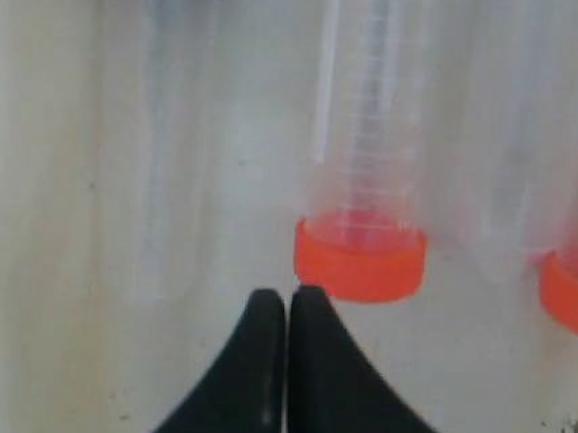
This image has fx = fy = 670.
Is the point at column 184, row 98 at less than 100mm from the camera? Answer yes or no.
no
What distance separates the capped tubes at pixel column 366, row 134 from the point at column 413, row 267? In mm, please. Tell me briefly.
Around 40mm.
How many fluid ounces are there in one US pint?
16 fluid ounces
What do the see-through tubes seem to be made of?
Clear plastic
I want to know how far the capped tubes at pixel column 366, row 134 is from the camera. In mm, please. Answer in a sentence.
That's 187mm.
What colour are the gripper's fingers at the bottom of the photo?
Black
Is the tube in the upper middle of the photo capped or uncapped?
Capped
